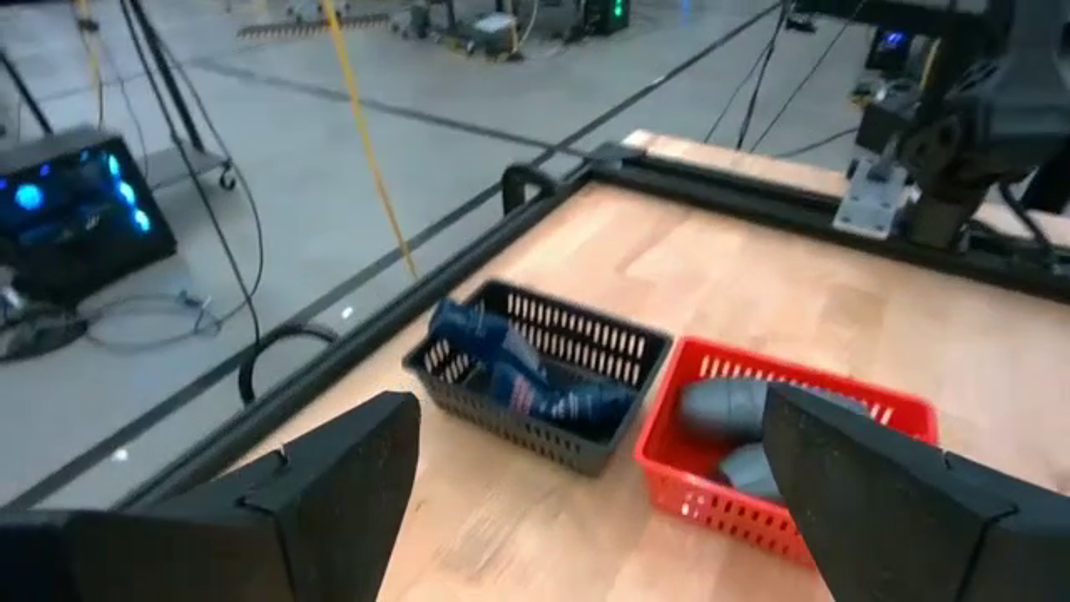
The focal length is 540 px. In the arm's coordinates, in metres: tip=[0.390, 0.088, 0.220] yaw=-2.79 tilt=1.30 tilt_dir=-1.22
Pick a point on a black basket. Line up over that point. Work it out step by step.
Black basket: at (596, 348)
Spot straight below the gripper: below the image
Gap right in the image ≈ 0.030 m
Gap up in the image ≈ 0.237 m
Image right, in the arm's axes = (cos(yaw), sin(yaw)) = (cos(-2.79), sin(-2.79)) = (-0.939, -0.344)
Image up, in the arm's axes = (-sin(yaw), cos(yaw)) = (0.344, -0.939)
Move = gap right × image right + gap up × image up = 0.030 × (-0.939, -0.344) + 0.237 × (0.344, -0.939) = (0.053, -0.233) m
Goal = tip + move = (0.390, 0.088) + (0.053, -0.233) = (0.443, -0.145) m
Distance to move = √(0.053² + (-0.233)²) = 0.239 m
Lined up before the move (within 0.02 m)? 0.239 ≥ 0.02, so no
